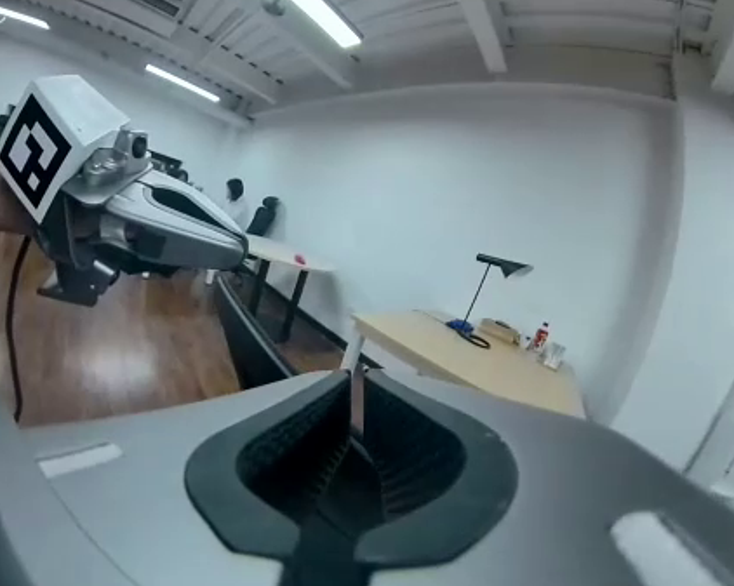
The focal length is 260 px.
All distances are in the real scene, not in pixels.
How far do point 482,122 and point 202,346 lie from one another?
2.707 metres

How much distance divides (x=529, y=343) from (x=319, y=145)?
294.3 centimetres

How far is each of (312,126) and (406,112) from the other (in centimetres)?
142.6

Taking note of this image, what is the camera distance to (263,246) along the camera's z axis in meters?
2.092

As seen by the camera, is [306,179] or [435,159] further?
[306,179]

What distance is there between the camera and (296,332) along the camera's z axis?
2.526 m

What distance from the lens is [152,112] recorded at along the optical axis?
3.081 metres

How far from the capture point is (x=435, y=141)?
76.55 inches

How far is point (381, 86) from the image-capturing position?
2147 mm

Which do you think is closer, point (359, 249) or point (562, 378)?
point (562, 378)

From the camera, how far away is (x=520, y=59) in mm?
1367

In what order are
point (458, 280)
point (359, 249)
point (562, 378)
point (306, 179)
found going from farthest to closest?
1. point (306, 179)
2. point (359, 249)
3. point (458, 280)
4. point (562, 378)

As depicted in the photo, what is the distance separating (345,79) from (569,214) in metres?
2.599

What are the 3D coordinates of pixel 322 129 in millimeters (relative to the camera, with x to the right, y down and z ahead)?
(-544, -1985, 2766)

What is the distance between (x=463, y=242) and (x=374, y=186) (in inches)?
40.15

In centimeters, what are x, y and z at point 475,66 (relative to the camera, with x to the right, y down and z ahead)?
(94.2, -183.1, 158.5)

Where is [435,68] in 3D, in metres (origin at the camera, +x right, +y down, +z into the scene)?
(0.652, -1.991, 1.789)

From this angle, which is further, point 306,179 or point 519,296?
point 306,179

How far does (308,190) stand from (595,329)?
118.36 inches

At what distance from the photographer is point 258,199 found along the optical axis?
360.0 centimetres

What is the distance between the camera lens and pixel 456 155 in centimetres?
185.2

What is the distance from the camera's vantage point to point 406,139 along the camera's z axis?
2112 millimetres

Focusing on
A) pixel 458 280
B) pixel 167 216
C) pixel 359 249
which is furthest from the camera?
pixel 359 249
